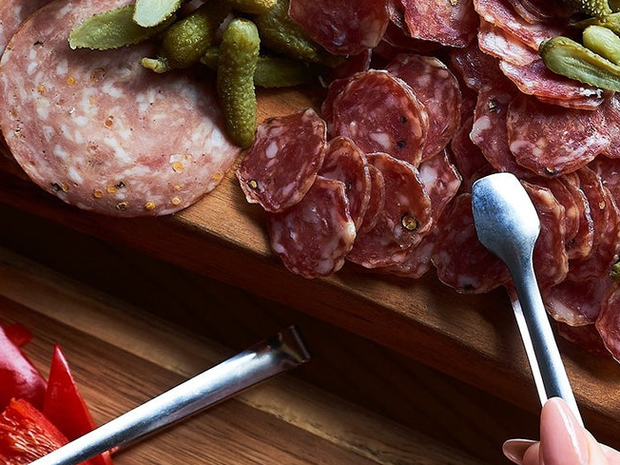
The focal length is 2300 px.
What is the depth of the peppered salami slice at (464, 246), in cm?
73.5
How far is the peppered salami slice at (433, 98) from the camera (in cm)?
73.0
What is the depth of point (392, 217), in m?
0.727
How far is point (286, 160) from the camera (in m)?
0.739
